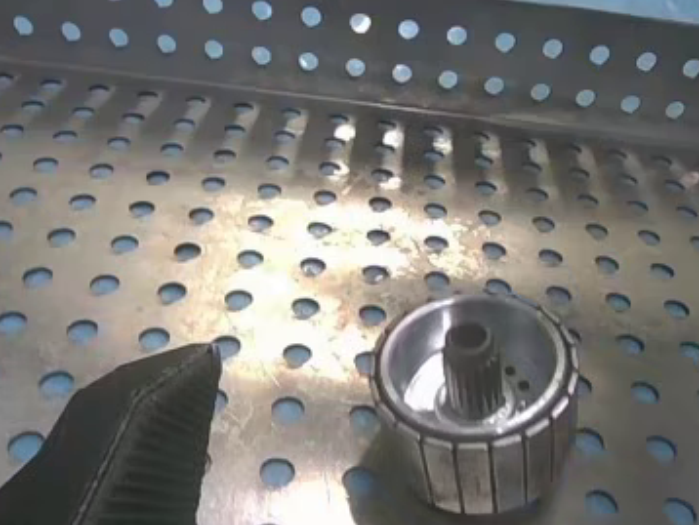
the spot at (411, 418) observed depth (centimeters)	12.2
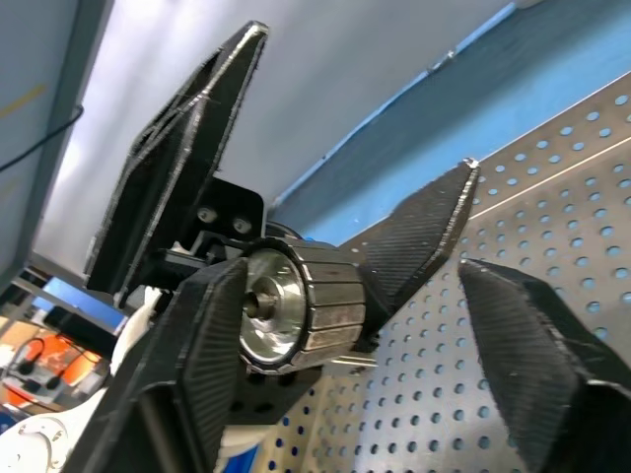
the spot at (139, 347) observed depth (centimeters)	6.6
